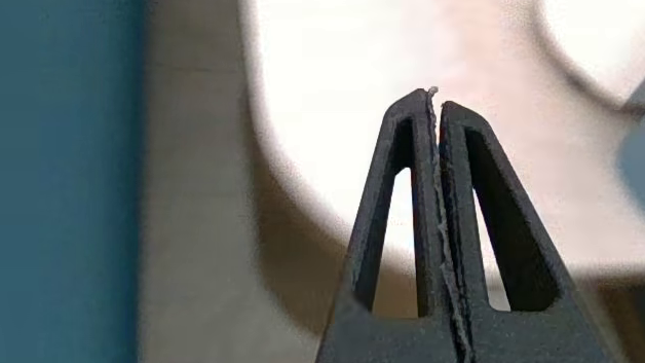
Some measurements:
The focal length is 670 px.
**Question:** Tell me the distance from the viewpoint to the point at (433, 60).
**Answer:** ~57.6 centimeters.

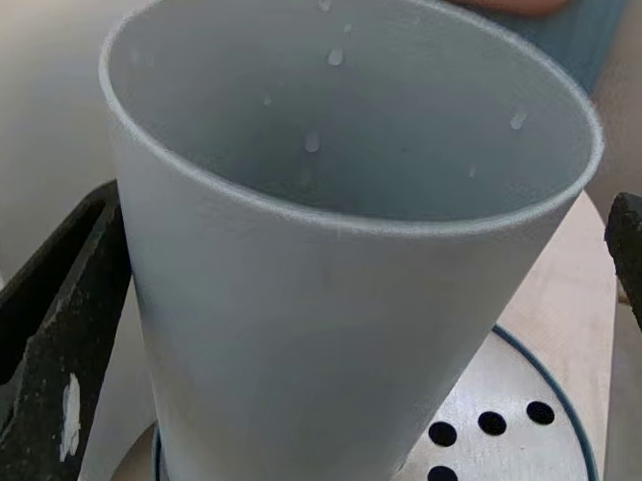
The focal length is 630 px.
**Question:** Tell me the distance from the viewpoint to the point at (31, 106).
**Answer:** ~11.2 centimeters.

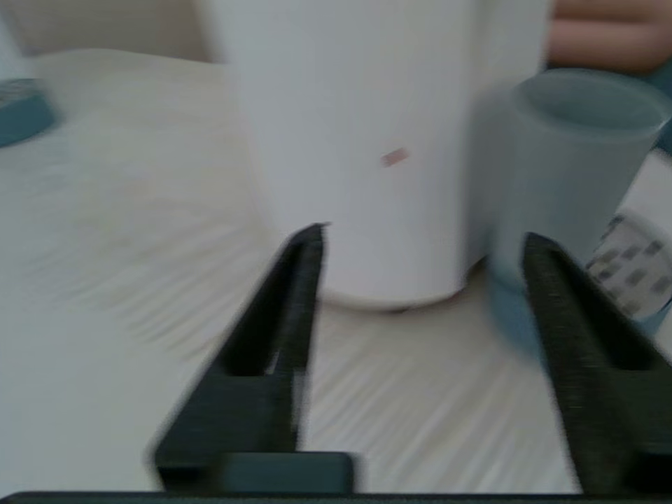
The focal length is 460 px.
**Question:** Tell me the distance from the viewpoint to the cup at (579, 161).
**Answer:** ~21.4 centimeters.

